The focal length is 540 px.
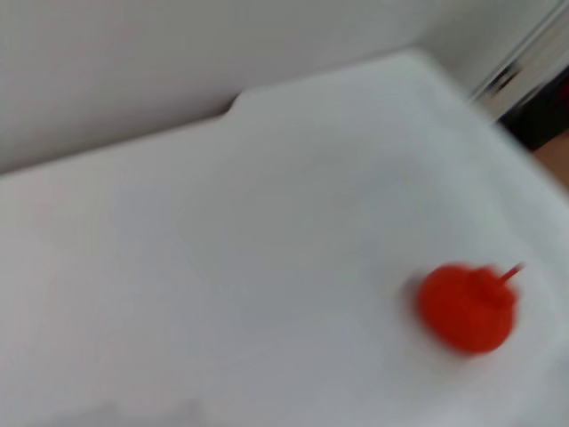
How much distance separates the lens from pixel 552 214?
0.72 meters

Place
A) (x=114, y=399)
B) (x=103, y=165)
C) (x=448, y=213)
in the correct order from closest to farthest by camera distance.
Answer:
(x=114, y=399), (x=103, y=165), (x=448, y=213)

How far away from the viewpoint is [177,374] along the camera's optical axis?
0.36 m

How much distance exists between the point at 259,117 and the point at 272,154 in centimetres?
5.3

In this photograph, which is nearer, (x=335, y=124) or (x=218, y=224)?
(x=218, y=224)

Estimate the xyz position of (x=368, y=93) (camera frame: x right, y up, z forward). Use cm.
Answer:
(11.6, 15.8, 70.1)

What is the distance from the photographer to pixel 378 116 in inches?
26.75

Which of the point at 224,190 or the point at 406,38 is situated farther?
the point at 406,38

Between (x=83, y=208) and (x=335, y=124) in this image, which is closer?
(x=83, y=208)

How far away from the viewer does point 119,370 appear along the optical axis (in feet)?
1.14

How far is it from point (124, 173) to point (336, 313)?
21.1 cm

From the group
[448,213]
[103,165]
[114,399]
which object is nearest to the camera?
[114,399]

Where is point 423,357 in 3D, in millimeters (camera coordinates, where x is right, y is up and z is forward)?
(125, -122, 469)

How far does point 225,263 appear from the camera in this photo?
0.43 m

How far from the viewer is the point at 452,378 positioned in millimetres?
471

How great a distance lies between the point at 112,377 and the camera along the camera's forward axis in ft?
1.12

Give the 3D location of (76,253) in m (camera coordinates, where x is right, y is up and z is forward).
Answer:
(-0.142, -0.027, 0.384)

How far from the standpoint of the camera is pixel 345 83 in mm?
696

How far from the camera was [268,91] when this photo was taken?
0.61 metres

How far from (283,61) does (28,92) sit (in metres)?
0.29

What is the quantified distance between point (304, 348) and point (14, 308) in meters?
0.20

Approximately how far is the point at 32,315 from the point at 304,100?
39.7 cm

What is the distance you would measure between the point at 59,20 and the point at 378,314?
1.096ft
